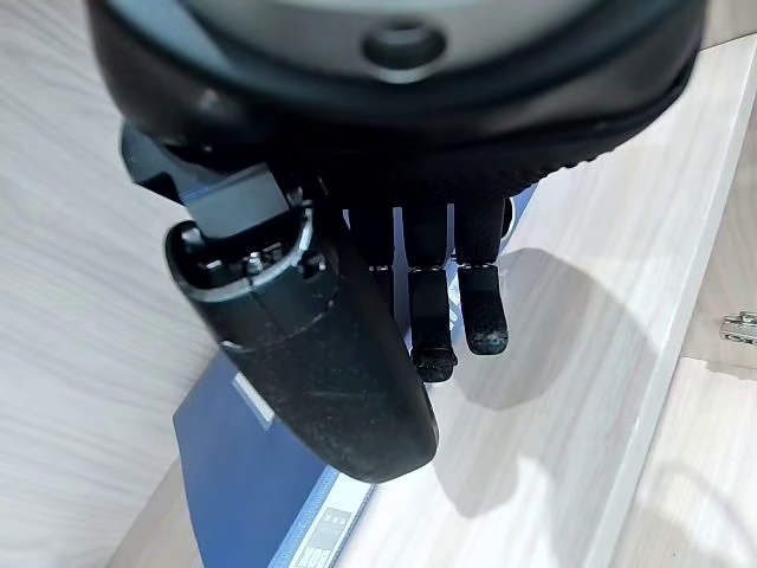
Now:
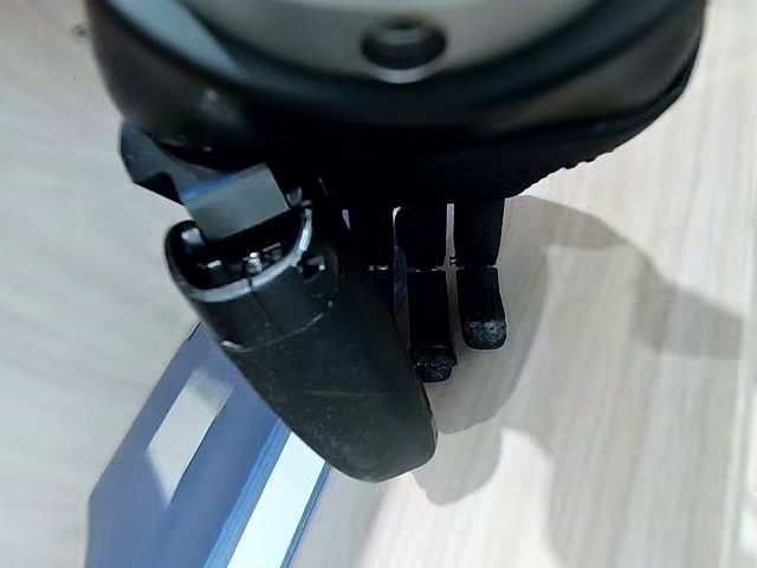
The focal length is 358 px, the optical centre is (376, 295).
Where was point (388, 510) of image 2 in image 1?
hidden
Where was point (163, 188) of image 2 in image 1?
on the gripper
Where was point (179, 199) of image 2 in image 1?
on the gripper
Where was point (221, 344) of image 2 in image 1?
on the gripper
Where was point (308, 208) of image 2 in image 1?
on the gripper
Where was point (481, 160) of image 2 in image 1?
on the gripper
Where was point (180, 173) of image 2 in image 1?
on the gripper
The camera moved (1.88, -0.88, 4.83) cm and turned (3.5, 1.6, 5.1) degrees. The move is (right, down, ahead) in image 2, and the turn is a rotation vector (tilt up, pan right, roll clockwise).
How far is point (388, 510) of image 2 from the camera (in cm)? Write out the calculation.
In image 1: hidden, so can't triangulate
Depth ≈ 11.5 cm
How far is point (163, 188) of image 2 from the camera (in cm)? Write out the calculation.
In image 1: it moves with the camera, so can't triangulate
Depth ≈ 5.7 cm
